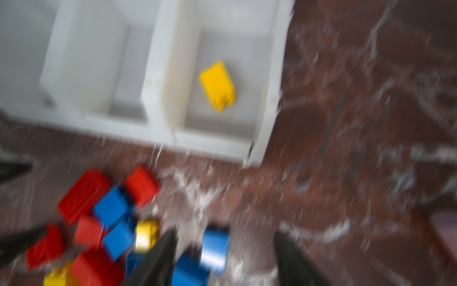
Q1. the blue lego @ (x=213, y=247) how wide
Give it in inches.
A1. About 1.2 inches across.

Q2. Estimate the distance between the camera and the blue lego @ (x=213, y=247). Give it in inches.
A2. Looks like 7.8 inches.

